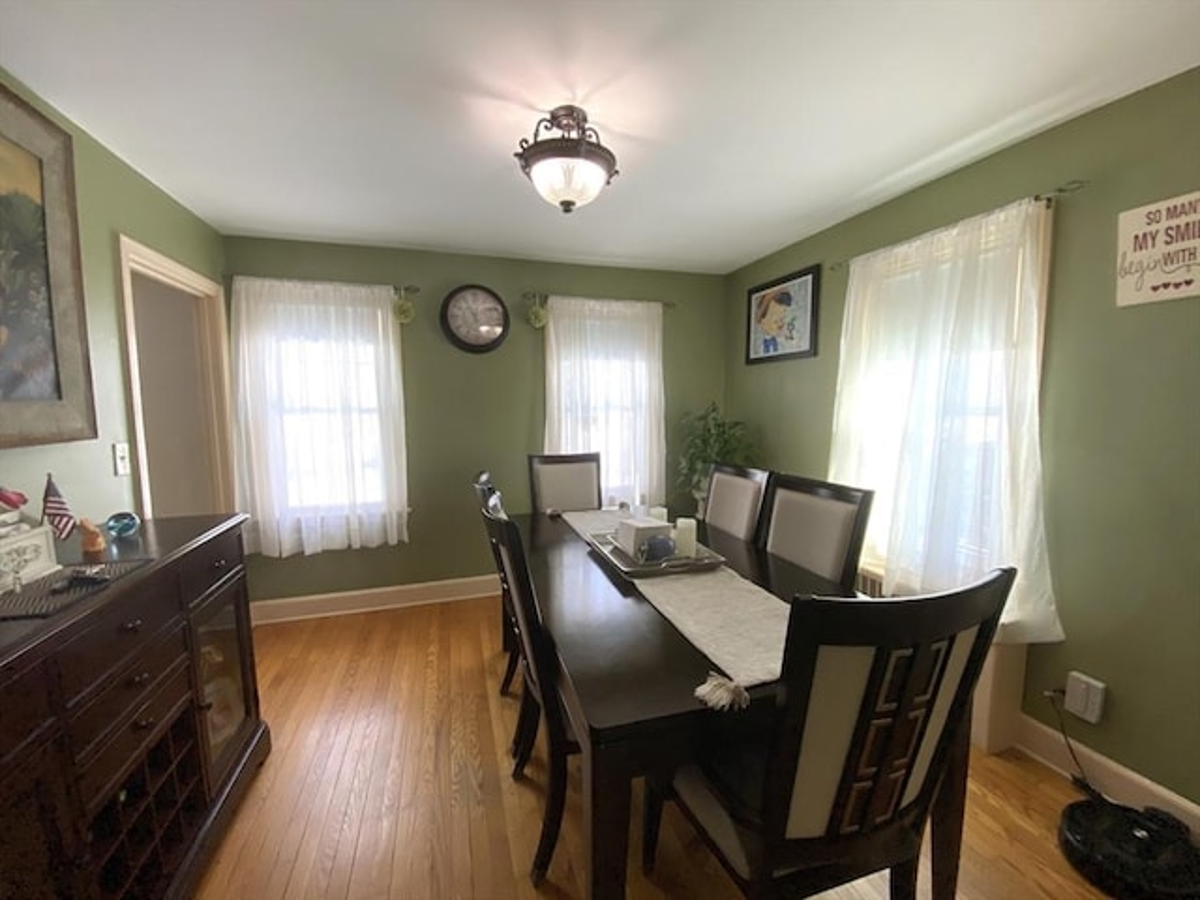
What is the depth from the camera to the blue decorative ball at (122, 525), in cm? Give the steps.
Opposite edges: (103, 525), (141, 525)
Real size parallel to the image plane ≈ 11.6 cm
Apparent size = 141 - 103 = 38 px
Focal length ≈ 500 px
Depth = focal length × real size / apparent size = 500 × 11.6 / 38 = 152.6 cm
